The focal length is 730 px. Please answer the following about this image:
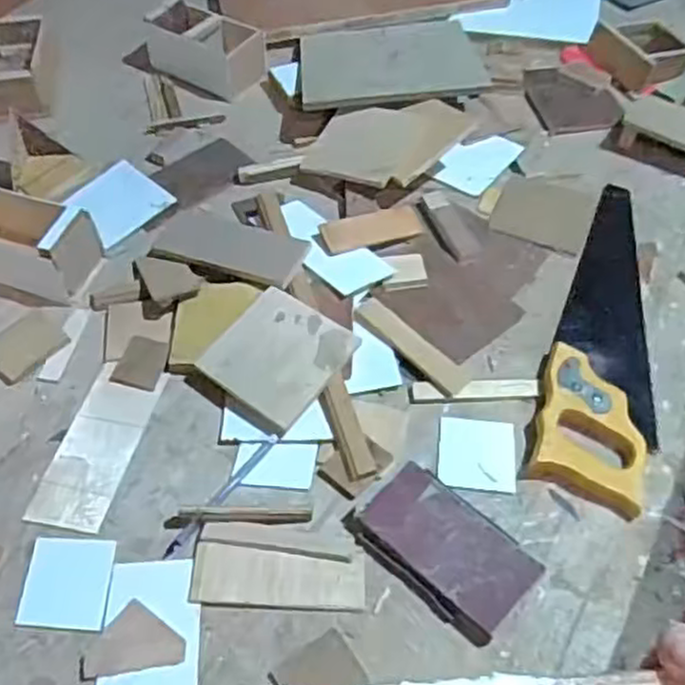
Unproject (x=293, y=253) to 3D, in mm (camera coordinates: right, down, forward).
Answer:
(-51, -93, 759)

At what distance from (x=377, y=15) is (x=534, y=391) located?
631 millimetres

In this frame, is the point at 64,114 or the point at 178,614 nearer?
the point at 178,614

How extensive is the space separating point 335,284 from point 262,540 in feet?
0.88

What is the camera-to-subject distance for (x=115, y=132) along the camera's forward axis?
91.3 cm

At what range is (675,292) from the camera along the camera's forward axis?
764 mm

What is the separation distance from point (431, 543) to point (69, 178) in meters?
0.59

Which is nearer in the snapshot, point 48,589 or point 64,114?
point 48,589

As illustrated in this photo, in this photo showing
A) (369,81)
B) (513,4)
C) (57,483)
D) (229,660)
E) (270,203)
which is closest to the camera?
(229,660)

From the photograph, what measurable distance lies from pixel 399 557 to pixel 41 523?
1.001 feet

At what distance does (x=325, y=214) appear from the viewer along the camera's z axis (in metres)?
0.84

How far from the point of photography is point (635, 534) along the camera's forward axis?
0.61m

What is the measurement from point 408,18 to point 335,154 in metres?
0.31

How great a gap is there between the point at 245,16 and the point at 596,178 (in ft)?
1.91

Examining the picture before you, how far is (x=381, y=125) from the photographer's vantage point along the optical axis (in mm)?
862

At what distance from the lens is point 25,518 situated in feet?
2.04

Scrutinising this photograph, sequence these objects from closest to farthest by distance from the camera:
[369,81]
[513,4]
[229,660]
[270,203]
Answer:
[229,660]
[270,203]
[369,81]
[513,4]

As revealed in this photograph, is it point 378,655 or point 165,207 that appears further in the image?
point 165,207

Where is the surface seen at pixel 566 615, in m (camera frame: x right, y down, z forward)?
(0.173, 0.211, 0.576)

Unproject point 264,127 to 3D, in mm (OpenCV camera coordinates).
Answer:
(-99, -275, 928)

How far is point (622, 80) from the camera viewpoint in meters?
0.96

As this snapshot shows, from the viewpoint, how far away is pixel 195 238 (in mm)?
801

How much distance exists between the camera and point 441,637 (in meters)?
0.57
